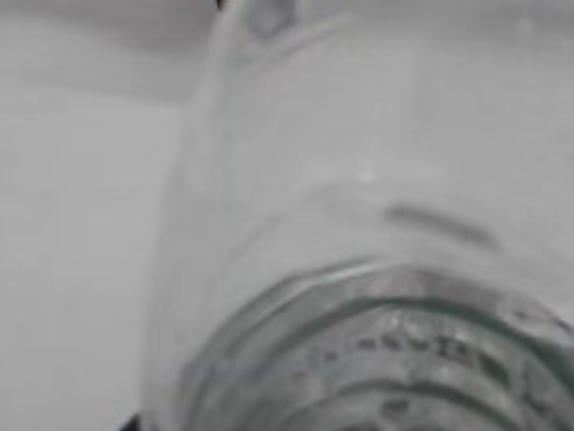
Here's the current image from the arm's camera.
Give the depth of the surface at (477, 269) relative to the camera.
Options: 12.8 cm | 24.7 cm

24.7 cm

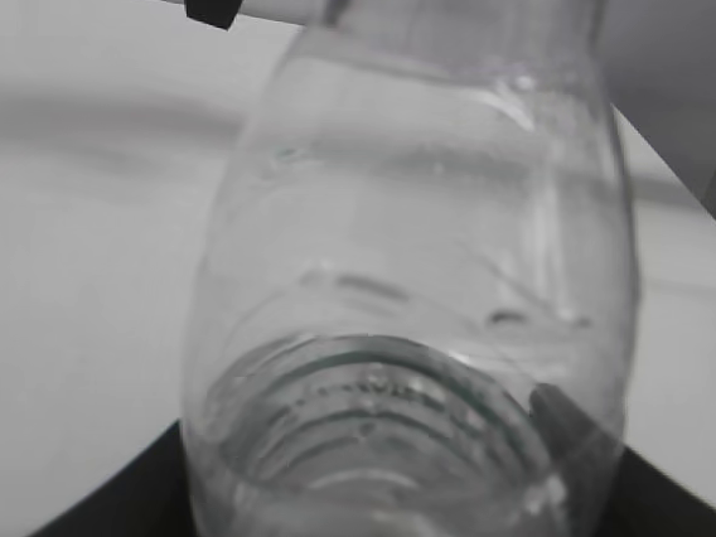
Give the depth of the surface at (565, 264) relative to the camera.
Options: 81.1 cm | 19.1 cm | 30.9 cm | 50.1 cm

30.9 cm

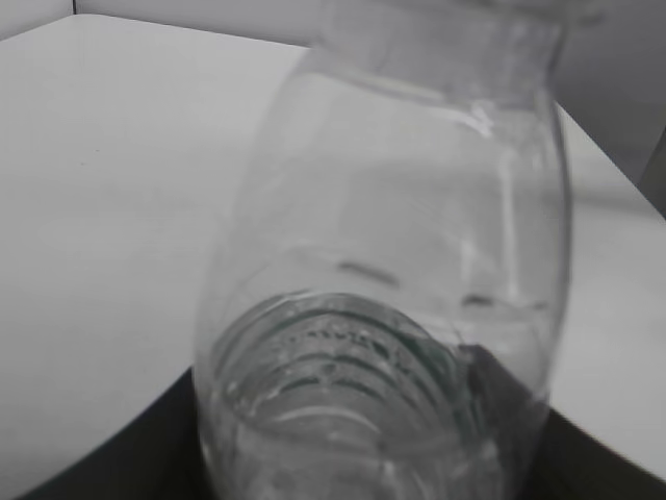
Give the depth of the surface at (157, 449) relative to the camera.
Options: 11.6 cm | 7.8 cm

7.8 cm

